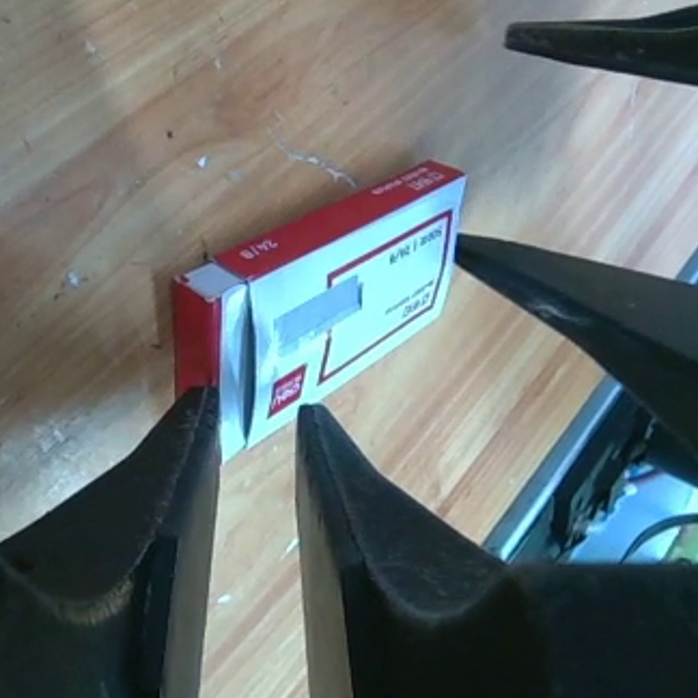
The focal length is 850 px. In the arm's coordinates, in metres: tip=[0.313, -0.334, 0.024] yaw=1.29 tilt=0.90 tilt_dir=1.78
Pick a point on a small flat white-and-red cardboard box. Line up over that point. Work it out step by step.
Small flat white-and-red cardboard box: at (341, 298)
Where the gripper would land: (234, 399)
Error right in the picture ≈ 0.029 m
Error up in the picture ≈ 0.011 m
Picture right, in the arm's axes = (cos(yaw), sin(yaw)) = (cos(1.29), sin(1.29)) = (0.277, 0.961)
Picture up, in the arm's axes = (-sin(yaw), cos(yaw)) = (-0.961, 0.277)
Move = error right · picture right + error up · picture up = 0.029 · (0.277, 0.961) + 0.011 · (-0.961, 0.277) = (-0.003, 0.031) m
Target = tip + move = (0.313, -0.334) + (-0.003, 0.031) = (0.310, -0.303) m
Length of the move = √((-0.003)² + 0.031²) = 0.031 m
Lined up before the move (within 0.02 m)? 0.031 ≥ 0.02, so no
